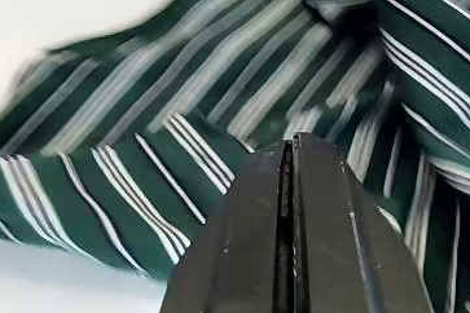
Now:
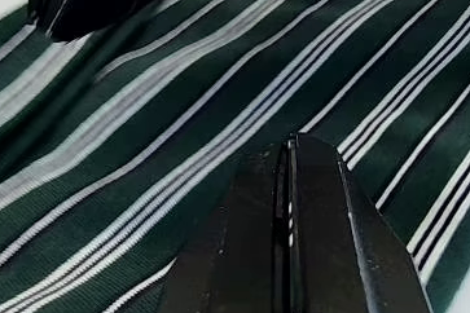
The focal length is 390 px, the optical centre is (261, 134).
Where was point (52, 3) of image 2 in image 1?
moved
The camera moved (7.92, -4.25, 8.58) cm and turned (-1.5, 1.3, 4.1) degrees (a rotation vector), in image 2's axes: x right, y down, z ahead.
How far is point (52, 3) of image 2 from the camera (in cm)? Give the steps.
In image 1: it moved, so can't triangulate
Depth by eye ≈ 9.5 cm
